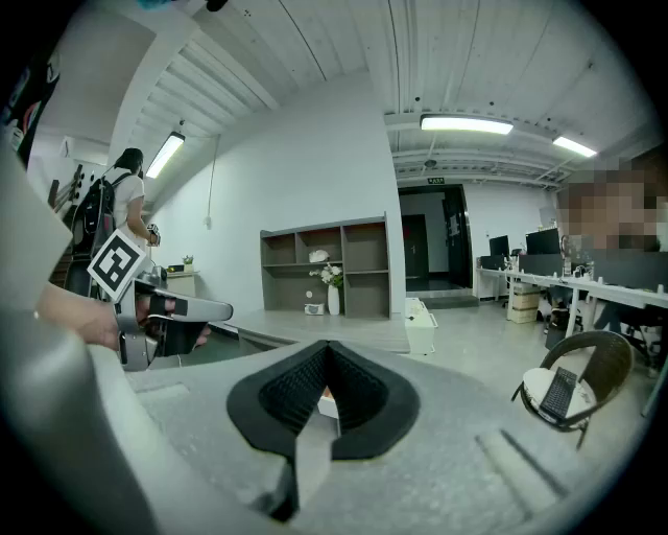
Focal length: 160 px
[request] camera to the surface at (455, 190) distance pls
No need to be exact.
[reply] 2.8 meters
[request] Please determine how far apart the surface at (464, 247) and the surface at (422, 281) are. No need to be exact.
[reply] 1.3 meters
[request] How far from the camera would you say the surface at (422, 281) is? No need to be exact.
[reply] 3.5 meters
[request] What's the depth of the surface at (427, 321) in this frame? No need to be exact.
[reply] 1.1 meters
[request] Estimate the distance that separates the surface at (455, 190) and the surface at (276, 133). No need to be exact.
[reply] 3.7 meters
